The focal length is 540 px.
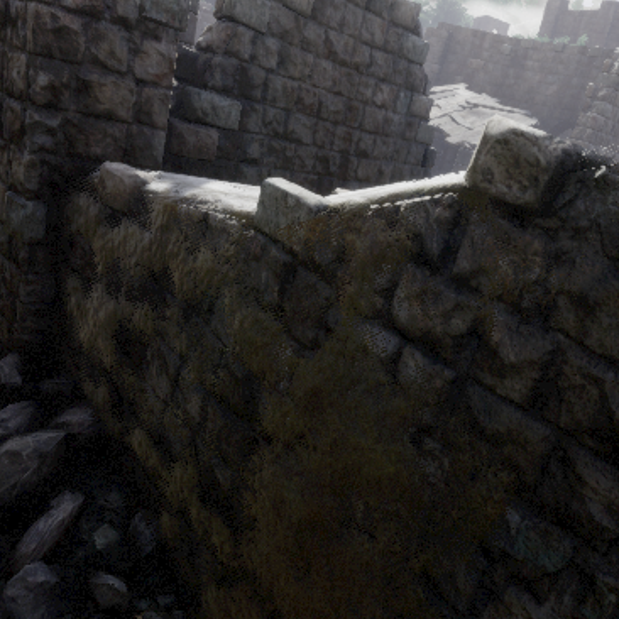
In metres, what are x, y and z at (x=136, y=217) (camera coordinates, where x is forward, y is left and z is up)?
(4.94, 1.46, 0.81)

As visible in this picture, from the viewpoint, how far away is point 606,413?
2.25 meters

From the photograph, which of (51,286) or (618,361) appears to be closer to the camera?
(618,361)

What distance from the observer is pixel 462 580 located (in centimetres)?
289

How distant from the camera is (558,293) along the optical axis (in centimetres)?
235

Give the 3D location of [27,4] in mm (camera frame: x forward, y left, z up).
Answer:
(5015, 2401, 2669)

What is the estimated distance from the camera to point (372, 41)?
8.06 meters

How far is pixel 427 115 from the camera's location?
9.62 m

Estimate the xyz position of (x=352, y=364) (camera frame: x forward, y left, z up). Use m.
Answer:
(3.29, -0.28, -0.33)

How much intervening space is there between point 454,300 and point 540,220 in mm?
606

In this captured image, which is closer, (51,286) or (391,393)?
(391,393)

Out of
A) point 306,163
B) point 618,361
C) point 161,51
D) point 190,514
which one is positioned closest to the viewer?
point 618,361

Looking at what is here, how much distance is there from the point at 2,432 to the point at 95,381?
86cm

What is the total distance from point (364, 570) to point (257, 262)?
2123 mm

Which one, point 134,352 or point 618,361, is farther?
point 134,352

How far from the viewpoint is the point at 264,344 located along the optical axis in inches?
152

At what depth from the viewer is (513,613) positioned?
8.80ft

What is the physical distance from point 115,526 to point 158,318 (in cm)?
193

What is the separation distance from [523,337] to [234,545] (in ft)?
9.20

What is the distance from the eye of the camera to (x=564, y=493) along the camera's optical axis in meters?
2.43

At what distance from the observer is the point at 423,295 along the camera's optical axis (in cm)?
288

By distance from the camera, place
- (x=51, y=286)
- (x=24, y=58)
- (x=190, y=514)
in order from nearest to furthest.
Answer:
(x=190, y=514), (x=24, y=58), (x=51, y=286)

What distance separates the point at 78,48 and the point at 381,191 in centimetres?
366
